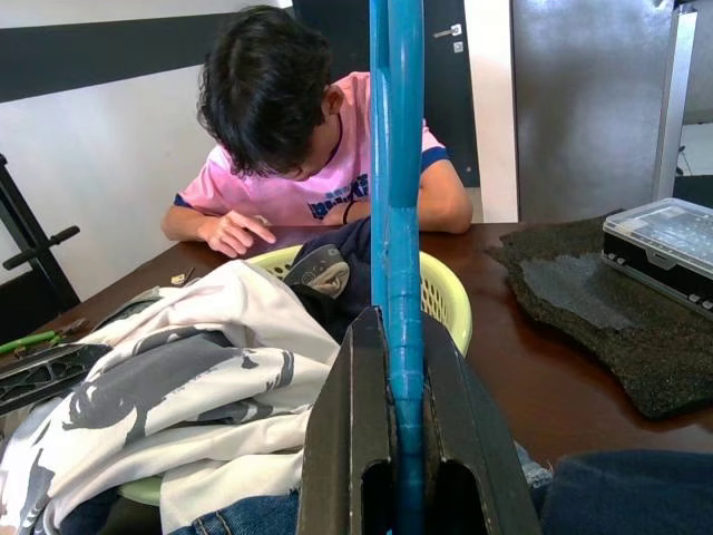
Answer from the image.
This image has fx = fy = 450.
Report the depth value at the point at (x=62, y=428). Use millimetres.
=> 210
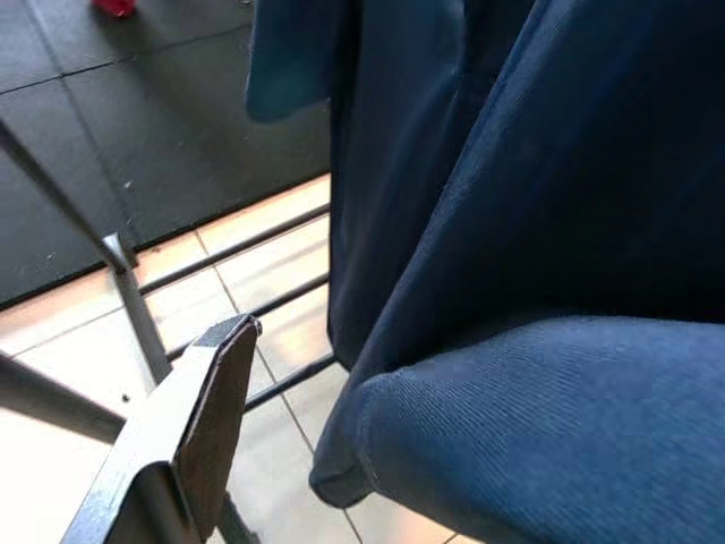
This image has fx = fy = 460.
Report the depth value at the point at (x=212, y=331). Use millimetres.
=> 96
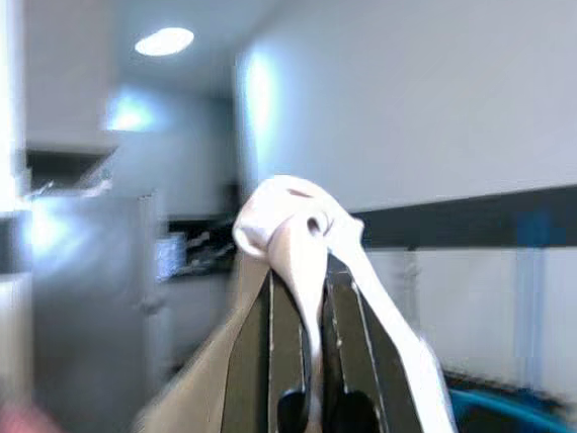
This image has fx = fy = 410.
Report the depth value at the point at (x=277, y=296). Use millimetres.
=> 84
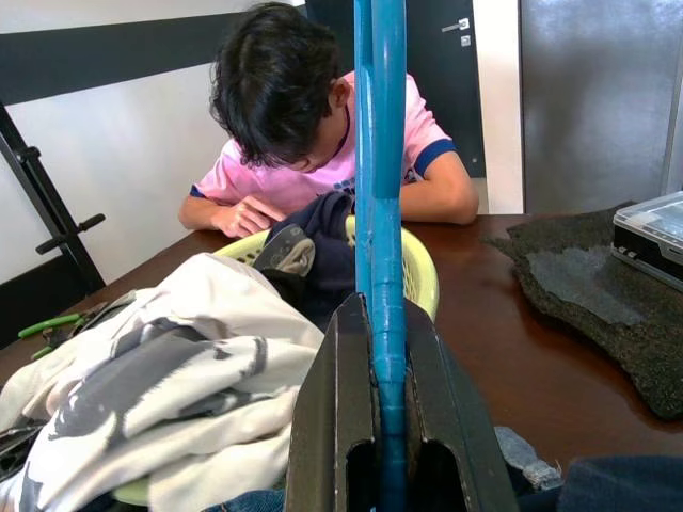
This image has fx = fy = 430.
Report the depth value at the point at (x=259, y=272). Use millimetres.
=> 353
